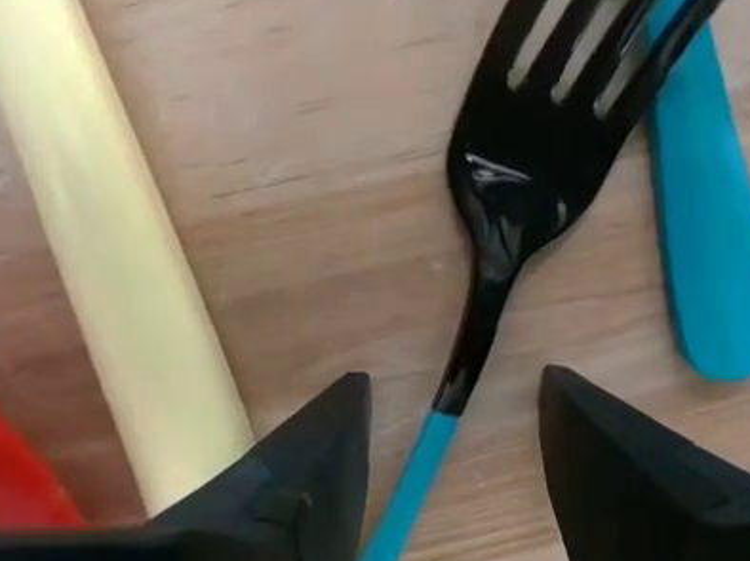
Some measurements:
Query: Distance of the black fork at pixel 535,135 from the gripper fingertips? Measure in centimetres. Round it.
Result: 5 centimetres
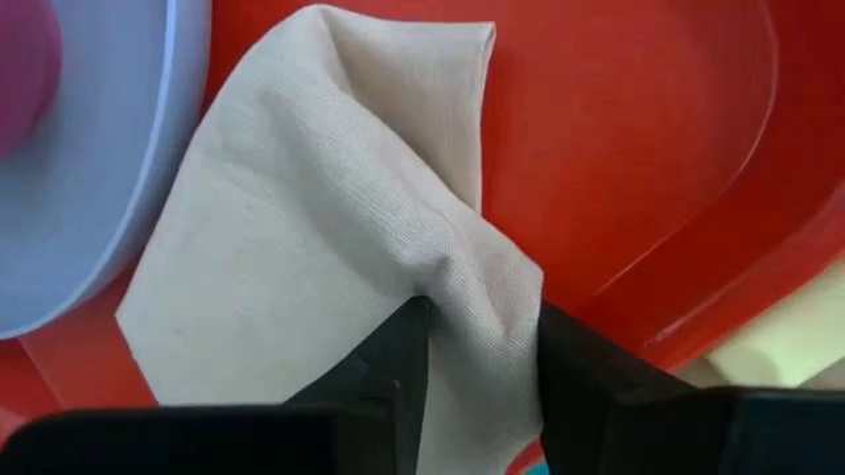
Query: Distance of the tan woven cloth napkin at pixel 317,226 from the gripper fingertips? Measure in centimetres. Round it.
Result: 5 centimetres
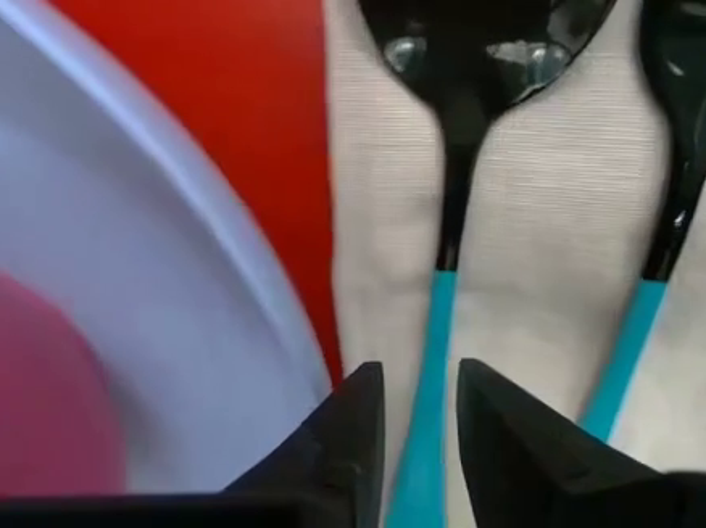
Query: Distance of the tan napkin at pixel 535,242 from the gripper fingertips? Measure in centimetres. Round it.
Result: 4 centimetres
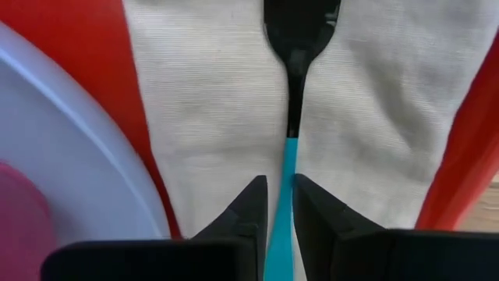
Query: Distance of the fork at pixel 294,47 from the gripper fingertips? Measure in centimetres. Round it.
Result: 6 centimetres
